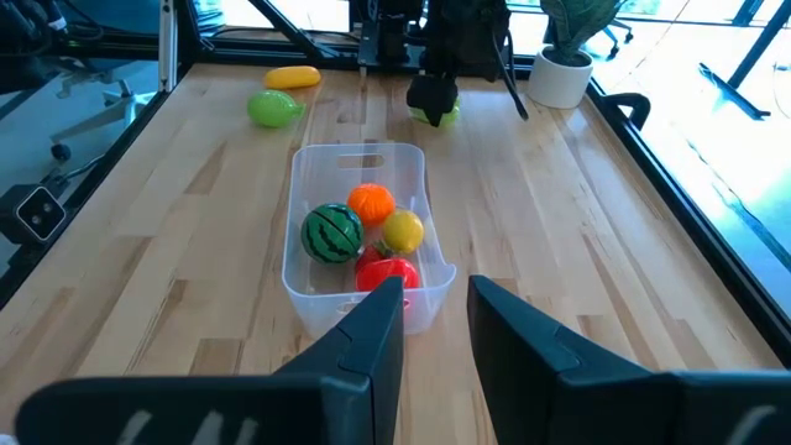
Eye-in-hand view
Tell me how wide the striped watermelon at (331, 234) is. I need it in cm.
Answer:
Probably around 6.0 cm.
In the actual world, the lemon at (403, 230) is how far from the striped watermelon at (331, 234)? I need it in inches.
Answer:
My estimate is 2.8 in.
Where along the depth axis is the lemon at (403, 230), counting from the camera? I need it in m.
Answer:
0.404 m from the camera.
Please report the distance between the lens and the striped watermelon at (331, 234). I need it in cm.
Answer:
38.7 cm.
